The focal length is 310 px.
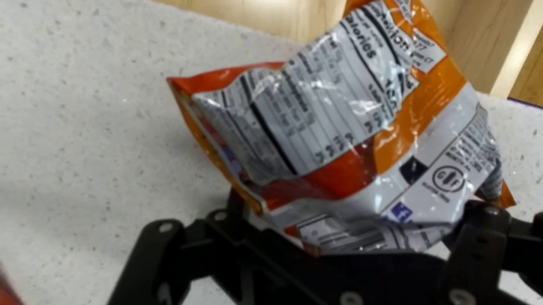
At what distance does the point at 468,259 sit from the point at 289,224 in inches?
2.26

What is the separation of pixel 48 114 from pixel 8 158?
0.120 ft

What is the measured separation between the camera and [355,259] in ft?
0.302

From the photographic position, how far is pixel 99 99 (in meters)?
0.156

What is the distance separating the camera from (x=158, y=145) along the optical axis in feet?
0.529

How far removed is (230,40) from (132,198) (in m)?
0.100

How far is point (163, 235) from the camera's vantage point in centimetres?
10.1

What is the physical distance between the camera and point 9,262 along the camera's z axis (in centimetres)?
18.6

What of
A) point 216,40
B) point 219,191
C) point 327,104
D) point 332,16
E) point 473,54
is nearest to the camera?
point 327,104

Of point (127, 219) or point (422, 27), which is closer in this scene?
point (422, 27)

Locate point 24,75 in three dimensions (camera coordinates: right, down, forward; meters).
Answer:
(-0.125, -0.037, 0.154)

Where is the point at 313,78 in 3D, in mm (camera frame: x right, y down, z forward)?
(12, -22, 96)

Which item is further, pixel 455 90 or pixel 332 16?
pixel 332 16

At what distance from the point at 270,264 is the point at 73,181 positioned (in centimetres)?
13.9

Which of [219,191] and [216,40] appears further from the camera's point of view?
[219,191]

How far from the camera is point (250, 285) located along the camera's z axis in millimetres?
94

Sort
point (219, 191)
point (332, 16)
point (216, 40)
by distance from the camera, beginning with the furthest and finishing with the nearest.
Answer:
point (332, 16), point (219, 191), point (216, 40)

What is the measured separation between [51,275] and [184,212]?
96mm

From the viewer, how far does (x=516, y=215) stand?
0.162 metres

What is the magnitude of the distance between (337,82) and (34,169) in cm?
16.9

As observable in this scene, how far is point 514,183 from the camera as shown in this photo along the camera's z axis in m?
0.158

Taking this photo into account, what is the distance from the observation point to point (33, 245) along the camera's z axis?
0.182 metres

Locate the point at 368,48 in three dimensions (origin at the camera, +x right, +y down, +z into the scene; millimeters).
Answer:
(29, -32, 97)
